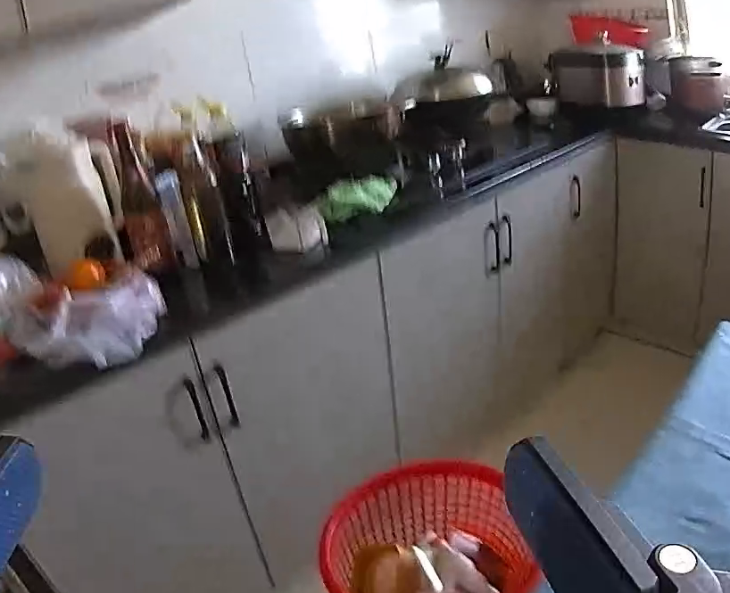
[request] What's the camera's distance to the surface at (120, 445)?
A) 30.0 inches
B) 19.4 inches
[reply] A
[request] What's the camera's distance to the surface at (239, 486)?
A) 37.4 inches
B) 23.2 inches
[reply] A
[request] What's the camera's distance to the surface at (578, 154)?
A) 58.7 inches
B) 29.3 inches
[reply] A
